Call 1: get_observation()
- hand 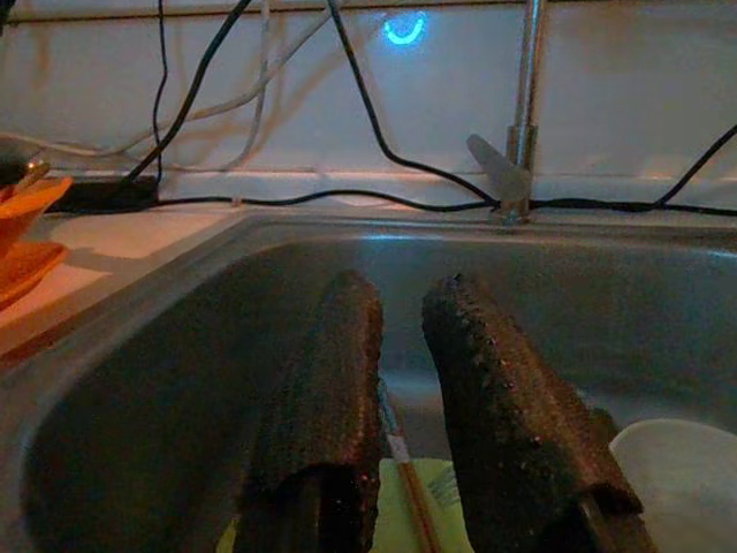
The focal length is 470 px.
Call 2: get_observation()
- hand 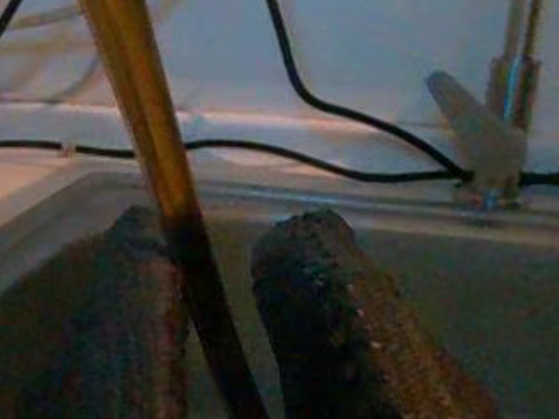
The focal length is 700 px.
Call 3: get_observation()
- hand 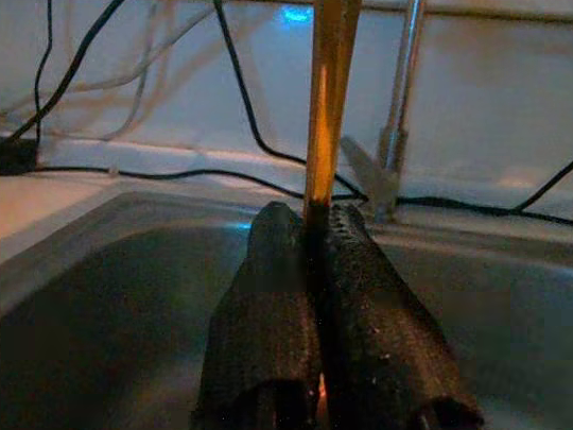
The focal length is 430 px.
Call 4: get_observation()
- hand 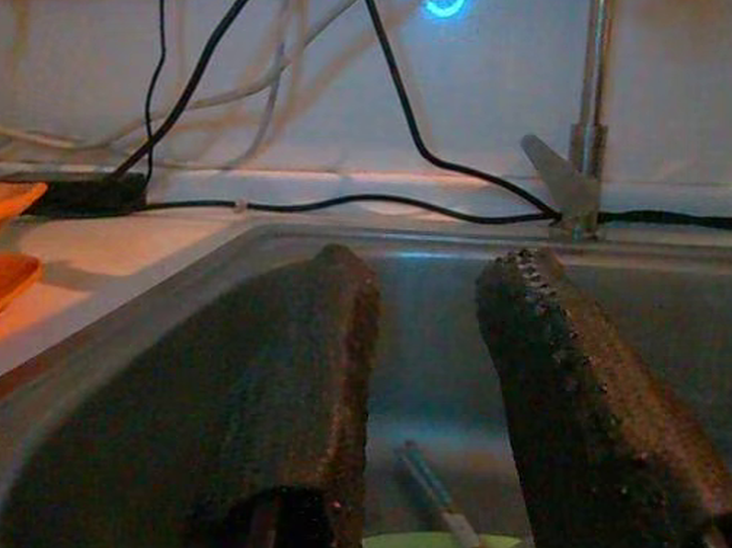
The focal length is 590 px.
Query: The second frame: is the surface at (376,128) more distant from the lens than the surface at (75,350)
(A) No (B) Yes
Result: (B)
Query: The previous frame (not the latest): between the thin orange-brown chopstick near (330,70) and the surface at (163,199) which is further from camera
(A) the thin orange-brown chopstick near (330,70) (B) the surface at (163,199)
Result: (B)
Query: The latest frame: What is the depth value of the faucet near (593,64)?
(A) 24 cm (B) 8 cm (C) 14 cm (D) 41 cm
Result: (D)
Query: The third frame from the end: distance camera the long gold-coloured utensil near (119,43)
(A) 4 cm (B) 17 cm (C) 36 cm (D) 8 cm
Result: (D)
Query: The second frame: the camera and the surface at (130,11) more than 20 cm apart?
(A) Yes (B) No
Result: (B)
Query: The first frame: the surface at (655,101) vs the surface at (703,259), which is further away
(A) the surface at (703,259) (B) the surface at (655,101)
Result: (B)
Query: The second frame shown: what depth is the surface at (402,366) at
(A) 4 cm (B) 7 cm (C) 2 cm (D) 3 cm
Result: (B)
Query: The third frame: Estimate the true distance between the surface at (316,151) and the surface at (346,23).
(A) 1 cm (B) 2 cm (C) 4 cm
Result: (B)
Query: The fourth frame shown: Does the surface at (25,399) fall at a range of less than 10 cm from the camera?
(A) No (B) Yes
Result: (A)
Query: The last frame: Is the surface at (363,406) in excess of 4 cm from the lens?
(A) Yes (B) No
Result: (A)
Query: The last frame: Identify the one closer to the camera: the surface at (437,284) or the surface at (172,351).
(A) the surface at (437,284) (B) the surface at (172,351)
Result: (B)
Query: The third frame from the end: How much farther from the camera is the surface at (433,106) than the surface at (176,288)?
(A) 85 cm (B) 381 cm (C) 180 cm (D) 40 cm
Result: (D)
